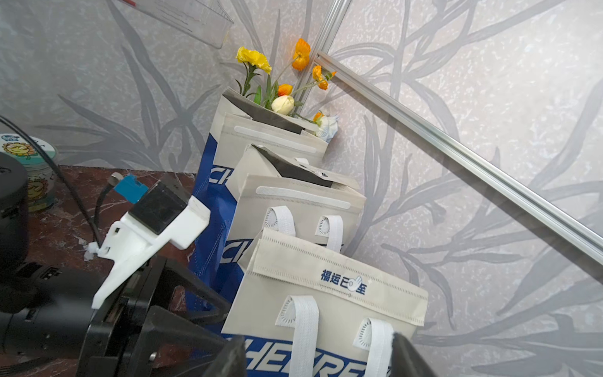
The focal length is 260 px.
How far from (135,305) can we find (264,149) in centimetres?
20.5

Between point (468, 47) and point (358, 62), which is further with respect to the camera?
point (358, 62)

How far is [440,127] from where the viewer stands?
0.54 meters

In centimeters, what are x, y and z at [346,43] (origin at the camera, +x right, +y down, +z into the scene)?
(12.4, -36.1, 70.6)

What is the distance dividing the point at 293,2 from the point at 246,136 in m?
0.42

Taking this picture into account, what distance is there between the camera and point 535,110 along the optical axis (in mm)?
431

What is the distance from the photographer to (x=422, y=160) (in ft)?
1.84

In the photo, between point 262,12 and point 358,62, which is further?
point 358,62

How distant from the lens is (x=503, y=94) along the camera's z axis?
0.46m

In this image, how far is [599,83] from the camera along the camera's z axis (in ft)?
1.24

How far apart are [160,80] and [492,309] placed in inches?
31.77

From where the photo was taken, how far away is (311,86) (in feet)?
2.57

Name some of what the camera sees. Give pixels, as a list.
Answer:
- white handle [375, 348]

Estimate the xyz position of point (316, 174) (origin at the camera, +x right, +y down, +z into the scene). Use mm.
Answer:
(23, -18, 374)

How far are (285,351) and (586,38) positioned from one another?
1.995 ft

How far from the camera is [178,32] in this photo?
1.859 feet

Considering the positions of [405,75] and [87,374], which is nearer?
[87,374]

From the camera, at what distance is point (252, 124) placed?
16.98 inches
